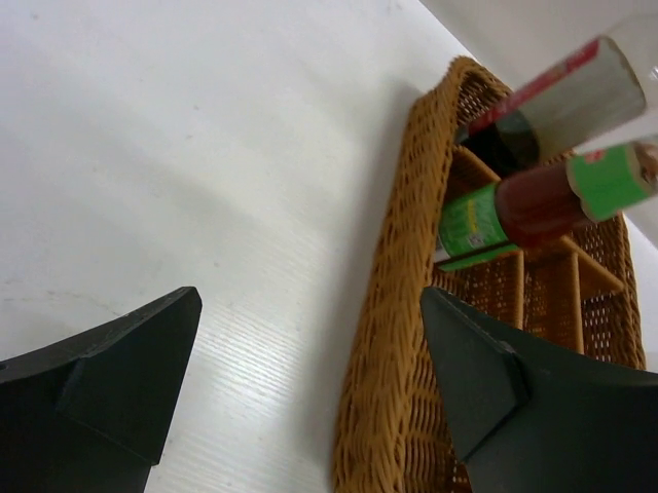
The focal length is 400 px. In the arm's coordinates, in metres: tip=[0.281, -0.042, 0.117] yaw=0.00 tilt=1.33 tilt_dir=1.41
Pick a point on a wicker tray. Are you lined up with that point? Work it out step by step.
Wicker tray: pixel (394, 447)
Spot straight below the gripper: (212, 340)
Gap right in the image: about 0.078 m
Gap up in the image: about -0.055 m
Image right, in the arm's axes = (cos(yaw), sin(yaw)) = (cos(0.00), sin(0.00)) = (1.000, 0.000)
Image up, in the arm's axes = (-sin(yaw), cos(yaw)) = (0.000, 1.000)
Move = gap right * image right + gap up * image up = 0.078 * (1.000, 0.000) + (-0.055) * (0.000, 1.000) = (0.078, -0.055) m
Target = tip + move = (0.281, -0.042) + (0.078, -0.055) = (0.359, -0.097) m
Distance to move = sqrt(0.078^2 + (-0.055)^2) = 0.095 m
Lined up (within 0.02 m)? 0.095 >= 0.02, so no
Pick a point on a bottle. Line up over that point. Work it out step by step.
Bottle: pixel (604, 84)
Spot straight below the gripper: (212, 340)
Gap right in the image: about 0.194 m
Gap up in the image: about 0.165 m
Image right, in the arm's axes = (cos(yaw), sin(yaw)) = (cos(0.00), sin(0.00)) = (1.000, 0.000)
Image up, in the arm's axes = (-sin(yaw), cos(yaw)) = (0.000, 1.000)
Move = gap right * image right + gap up * image up = 0.194 * (1.000, 0.000) + 0.165 * (0.000, 1.000) = (0.194, 0.165) m
Target = tip + move = (0.281, -0.042) + (0.194, 0.165) = (0.475, 0.123) m
Distance to move = sqrt(0.194^2 + 0.165^2) = 0.255 m
Lined up already (within 0.02 m)? 0.255 >= 0.02, so no
